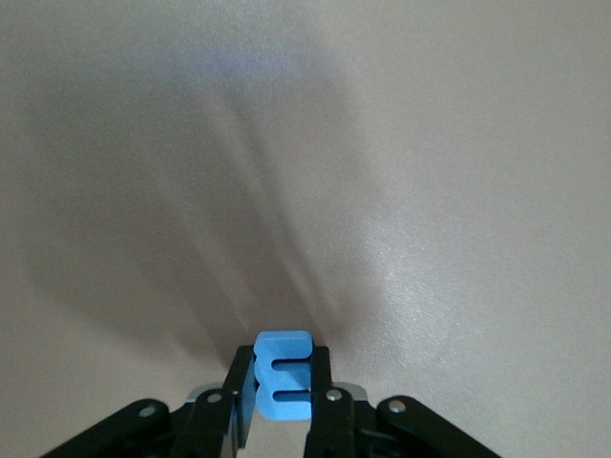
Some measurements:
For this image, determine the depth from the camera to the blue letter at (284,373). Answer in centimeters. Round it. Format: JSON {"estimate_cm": 15}
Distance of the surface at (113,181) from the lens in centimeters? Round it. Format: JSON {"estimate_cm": 15}
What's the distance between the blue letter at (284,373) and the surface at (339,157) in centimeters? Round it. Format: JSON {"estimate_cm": 9}
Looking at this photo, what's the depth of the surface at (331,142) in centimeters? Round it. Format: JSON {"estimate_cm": 15}
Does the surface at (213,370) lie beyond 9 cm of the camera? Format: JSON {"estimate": true}
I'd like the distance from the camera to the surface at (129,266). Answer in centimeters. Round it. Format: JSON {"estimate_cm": 15}
